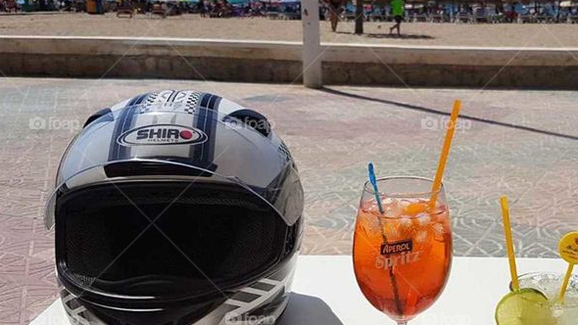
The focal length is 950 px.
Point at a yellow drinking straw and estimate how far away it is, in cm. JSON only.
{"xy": [444, 155], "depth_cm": 79.5}
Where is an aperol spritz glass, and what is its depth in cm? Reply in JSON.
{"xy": [403, 290], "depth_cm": 75.6}
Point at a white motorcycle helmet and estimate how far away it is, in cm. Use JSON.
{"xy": [174, 237], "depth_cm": 88.3}
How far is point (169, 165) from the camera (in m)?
0.858
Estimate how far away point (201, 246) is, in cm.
88.7
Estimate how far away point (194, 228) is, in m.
0.887
